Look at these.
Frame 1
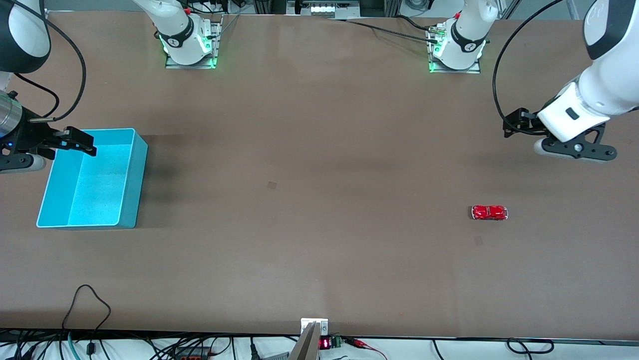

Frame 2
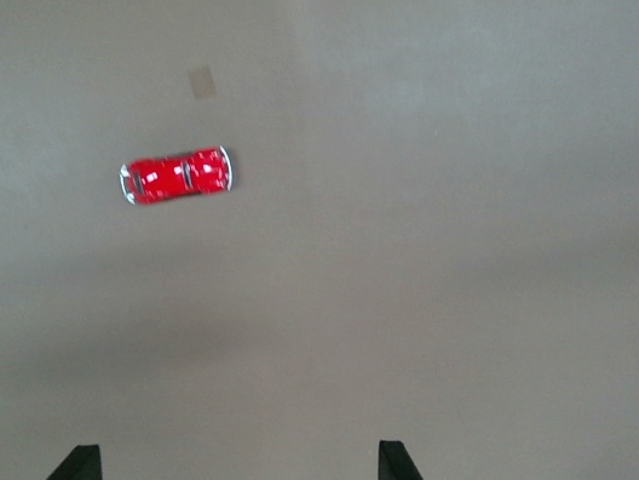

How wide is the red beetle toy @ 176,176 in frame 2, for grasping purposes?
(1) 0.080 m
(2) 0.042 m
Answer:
(2)
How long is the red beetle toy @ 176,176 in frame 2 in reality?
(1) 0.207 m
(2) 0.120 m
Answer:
(2)
